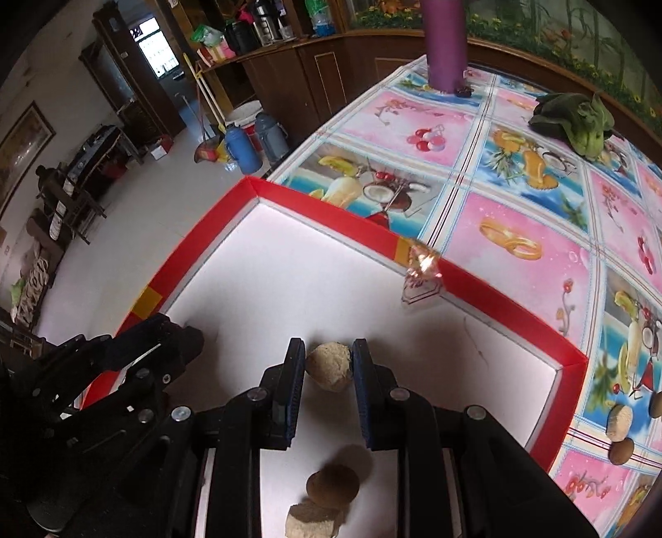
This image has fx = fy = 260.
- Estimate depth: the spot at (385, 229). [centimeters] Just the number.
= 12.9
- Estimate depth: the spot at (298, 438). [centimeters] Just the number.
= 11.5
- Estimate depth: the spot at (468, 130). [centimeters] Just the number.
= 21.0
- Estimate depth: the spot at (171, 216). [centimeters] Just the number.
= 153.2
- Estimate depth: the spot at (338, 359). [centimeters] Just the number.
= 11.4
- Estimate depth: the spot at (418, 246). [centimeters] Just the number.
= 12.0
